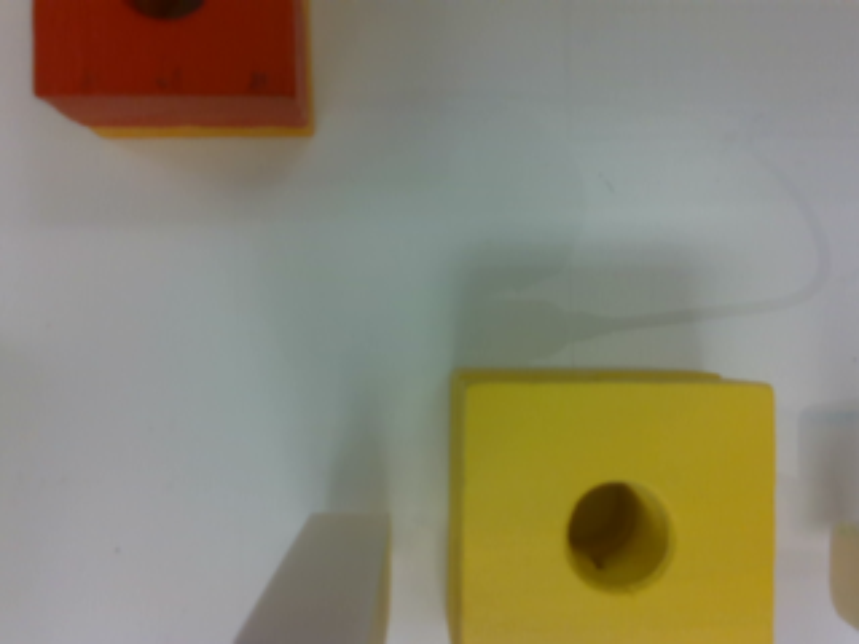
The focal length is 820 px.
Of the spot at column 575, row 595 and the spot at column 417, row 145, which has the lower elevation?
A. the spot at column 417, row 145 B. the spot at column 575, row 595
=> A
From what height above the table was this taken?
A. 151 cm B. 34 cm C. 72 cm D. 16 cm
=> D
